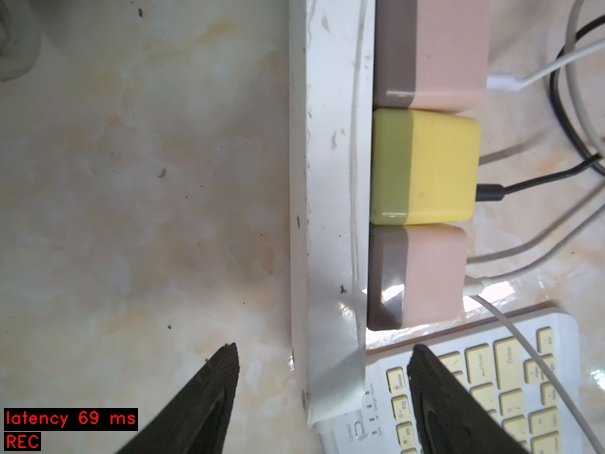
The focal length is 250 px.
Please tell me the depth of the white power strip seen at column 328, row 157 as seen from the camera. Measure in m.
0.085
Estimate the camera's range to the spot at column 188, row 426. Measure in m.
0.067
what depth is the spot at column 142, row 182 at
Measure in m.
0.127
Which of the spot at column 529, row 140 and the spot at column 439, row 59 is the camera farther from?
spot at column 529, row 140
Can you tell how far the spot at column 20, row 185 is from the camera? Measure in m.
0.126
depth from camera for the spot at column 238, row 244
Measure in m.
0.132
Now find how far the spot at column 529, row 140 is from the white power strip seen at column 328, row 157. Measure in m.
0.122
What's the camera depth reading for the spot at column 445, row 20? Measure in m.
0.083
